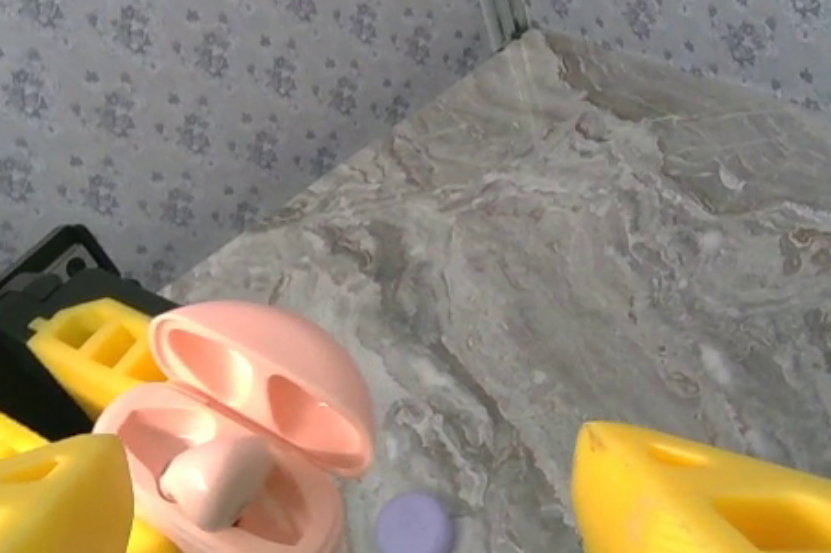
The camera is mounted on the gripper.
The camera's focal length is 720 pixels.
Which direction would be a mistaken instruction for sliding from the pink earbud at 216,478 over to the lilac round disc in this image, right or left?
left
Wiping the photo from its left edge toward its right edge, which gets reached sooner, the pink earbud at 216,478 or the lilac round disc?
the pink earbud
